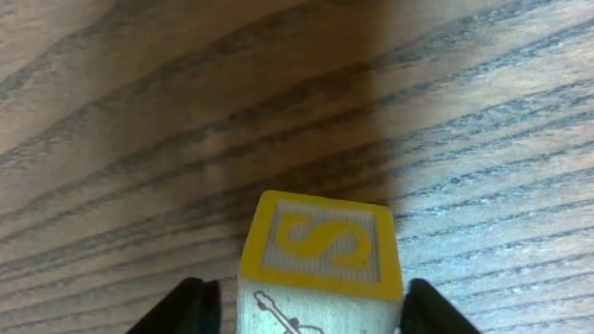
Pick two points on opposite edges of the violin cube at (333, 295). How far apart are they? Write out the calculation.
Physical span ≈ 2.9 cm
Opposite edges: (239, 291), (401, 298)
Span in pixels = sqrt((401 - 239)^2 + (298 - 291)^2) = 162 px
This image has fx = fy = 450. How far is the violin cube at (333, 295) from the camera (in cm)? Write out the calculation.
Distance from the camera = focal length * physical span / span in pixels = 450 * 2.9 / 162 = 8.1 cm
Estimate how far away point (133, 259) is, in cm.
12.3
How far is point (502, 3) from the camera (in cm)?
8.5
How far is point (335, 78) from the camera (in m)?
0.095
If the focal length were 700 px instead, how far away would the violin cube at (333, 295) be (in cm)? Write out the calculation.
Distance from the camera = focal length * physical span / span in pixels = 700 * 2.9 / 162 = 12.5 cm
